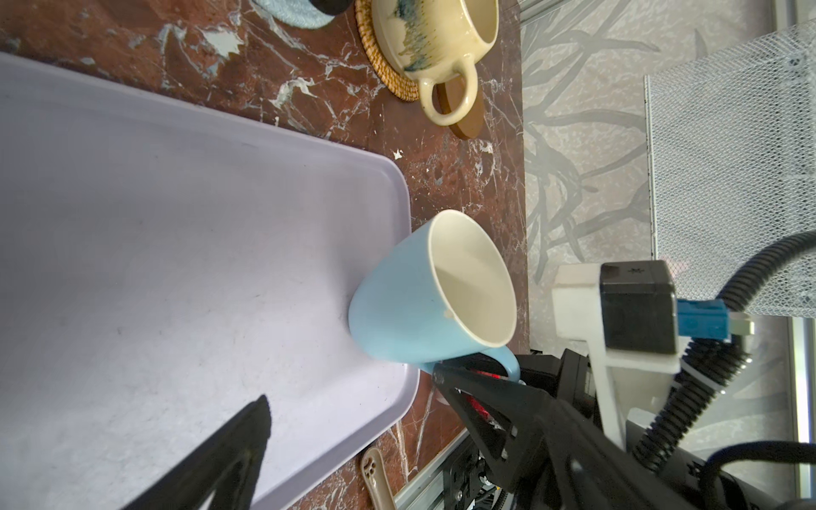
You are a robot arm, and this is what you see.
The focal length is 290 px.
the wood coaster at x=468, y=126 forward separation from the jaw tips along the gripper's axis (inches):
14.1
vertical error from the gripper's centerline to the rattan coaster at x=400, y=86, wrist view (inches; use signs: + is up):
+3.9
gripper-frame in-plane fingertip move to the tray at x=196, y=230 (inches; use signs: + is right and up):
[-4.4, +1.1]
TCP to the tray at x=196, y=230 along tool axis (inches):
3.3
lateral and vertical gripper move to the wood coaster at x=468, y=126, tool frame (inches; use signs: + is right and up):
[+3.5, +2.3]
